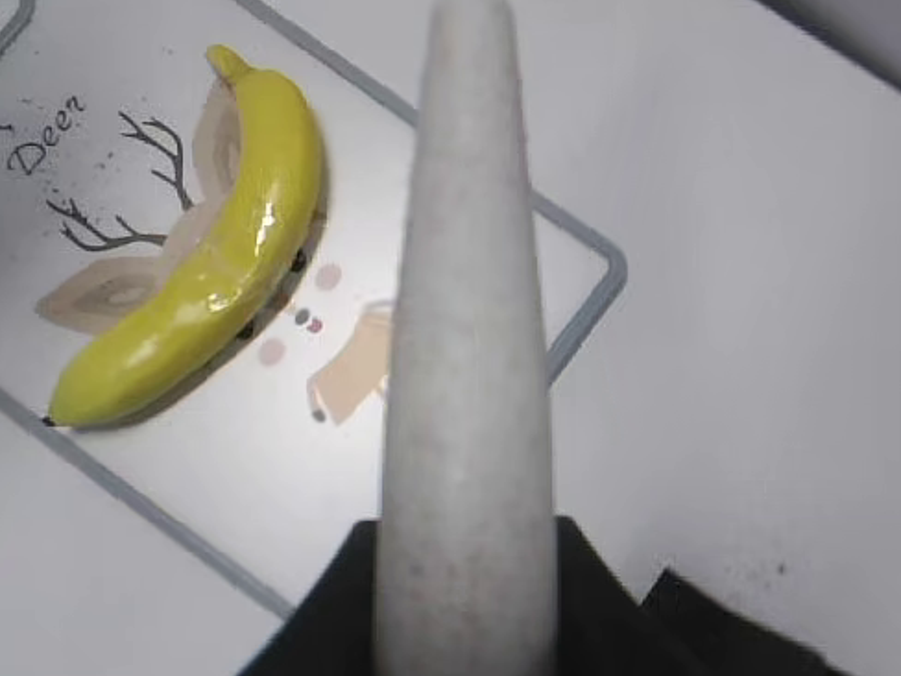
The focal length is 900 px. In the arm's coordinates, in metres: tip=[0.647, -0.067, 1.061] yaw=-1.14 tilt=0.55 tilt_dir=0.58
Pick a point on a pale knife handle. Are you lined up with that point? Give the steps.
Pale knife handle: at (468, 361)
Spot straight below the gripper: (467, 590)
Offset right in the image ≈ 0.003 m
Offset up in the image ≈ 0.025 m
Image right, in the arm's axes = (cos(yaw), sin(yaw)) = (cos(-1.14), sin(-1.14)) = (0.418, -0.909)
Image up, in the arm's axes = (-sin(yaw), cos(yaw)) = (0.909, 0.418)
Move = offset right × image right + offset up × image up = 0.003 × (0.418, -0.909) + 0.025 × (0.909, 0.418) = (0.024, 0.008) m
Goal = tip + move = (0.647, -0.067) + (0.024, 0.008) = (0.671, -0.059) m
Distance to move = √(0.024² + 0.008²) = 0.025 m
Lined up (within 0.02 m)? 0.025 ≥ 0.02, so no
